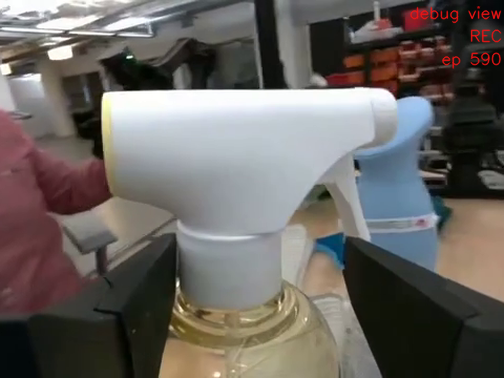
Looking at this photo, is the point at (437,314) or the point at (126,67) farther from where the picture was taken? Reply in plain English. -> Between the point at (126,67) and the point at (437,314), the one that lies farther from the camera is the point at (126,67).
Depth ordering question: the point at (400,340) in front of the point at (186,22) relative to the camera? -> Yep.
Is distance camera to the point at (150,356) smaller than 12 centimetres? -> Yep.
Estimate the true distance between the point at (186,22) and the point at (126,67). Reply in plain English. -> In the real scene, the point at (186,22) and the point at (126,67) are separated by 494.9 centimetres, point to point.
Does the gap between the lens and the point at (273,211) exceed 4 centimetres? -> Yep.
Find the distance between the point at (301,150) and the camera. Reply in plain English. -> The point at (301,150) has a depth from the camera of 8.5 centimetres.
